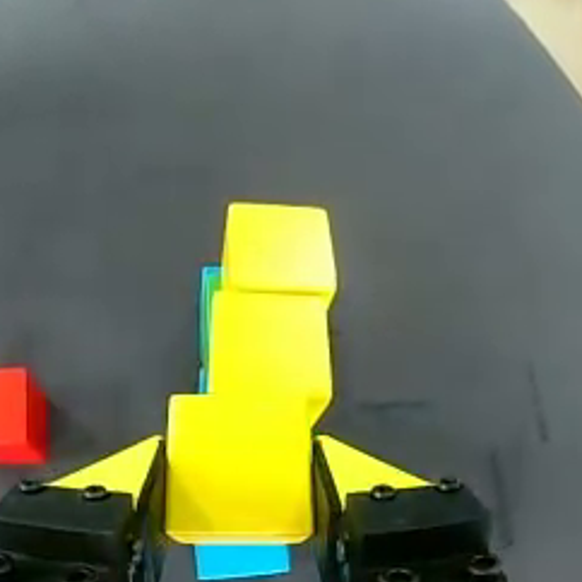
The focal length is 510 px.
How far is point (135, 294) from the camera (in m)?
0.231
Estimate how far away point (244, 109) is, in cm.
32.0
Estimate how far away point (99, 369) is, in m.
0.206
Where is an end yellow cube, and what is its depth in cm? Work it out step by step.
Pixel: (268, 335)
Endpoints: (210, 352), (330, 362)
Apparent size = √((330 - 210)² + (362 - 352)²) = 120 px
Physical size ≈ 3.0 cm
Depth = focal length × physical size / apparent size = 510 × 3.0 / 120 = 12.8 cm
